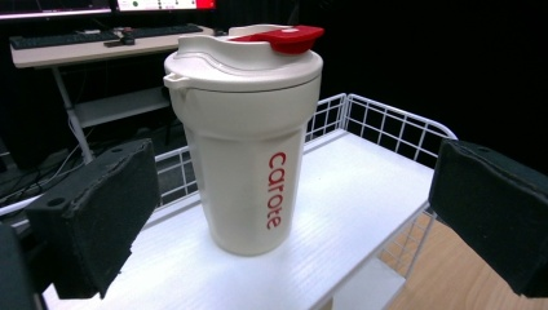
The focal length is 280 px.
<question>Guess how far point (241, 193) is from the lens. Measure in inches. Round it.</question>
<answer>Point (241, 193) sits about 7 inches away.</answer>
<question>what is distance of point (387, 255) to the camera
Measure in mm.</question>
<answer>Roughly 457 millimetres from the viewpoint.</answer>
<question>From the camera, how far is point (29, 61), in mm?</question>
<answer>It's about 1093 millimetres away.</answer>
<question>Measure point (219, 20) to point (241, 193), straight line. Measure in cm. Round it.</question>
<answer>Just about 221 centimetres.</answer>
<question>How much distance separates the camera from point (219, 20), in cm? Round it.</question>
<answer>The camera is 209 centimetres from point (219, 20).</answer>
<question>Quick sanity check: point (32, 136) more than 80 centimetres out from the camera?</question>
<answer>Yes</answer>
